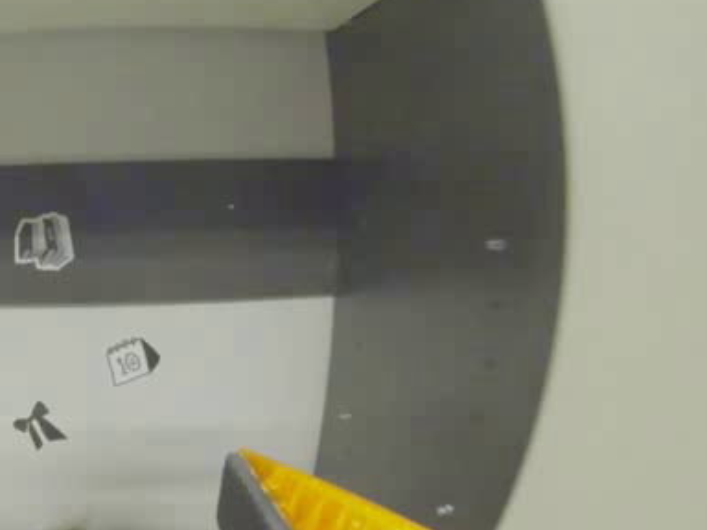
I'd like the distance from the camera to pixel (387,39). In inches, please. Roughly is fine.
14 in
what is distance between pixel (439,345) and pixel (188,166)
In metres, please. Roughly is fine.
0.23 m
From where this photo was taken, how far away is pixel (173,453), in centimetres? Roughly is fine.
44 cm
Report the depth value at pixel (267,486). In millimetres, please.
138 mm
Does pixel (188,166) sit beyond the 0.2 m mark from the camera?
yes
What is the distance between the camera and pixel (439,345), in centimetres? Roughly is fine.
34 cm
